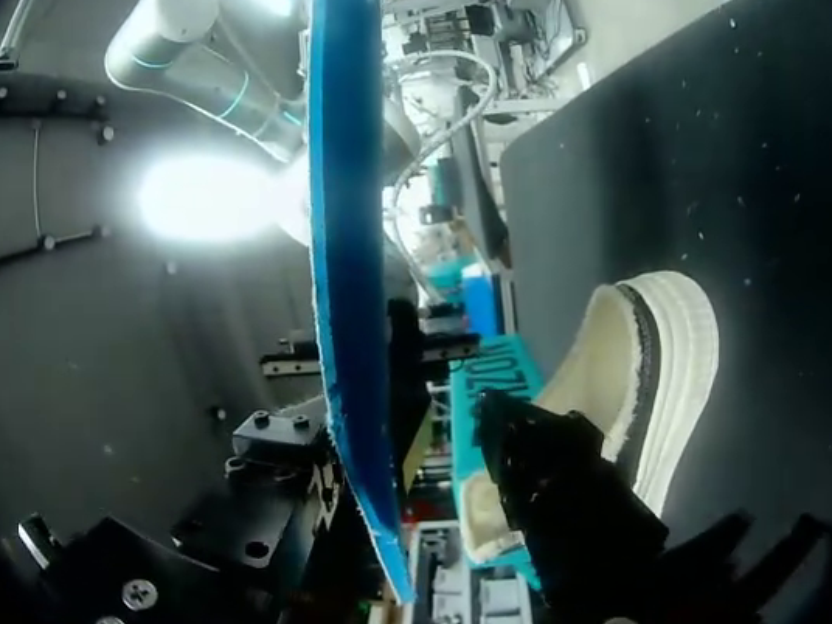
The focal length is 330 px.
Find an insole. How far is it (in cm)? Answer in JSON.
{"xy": [336, 252], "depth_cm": 5.9}
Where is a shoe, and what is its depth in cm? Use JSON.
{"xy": [638, 359], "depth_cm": 11.6}
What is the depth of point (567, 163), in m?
0.278
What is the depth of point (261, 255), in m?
3.662
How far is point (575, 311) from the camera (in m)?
0.321
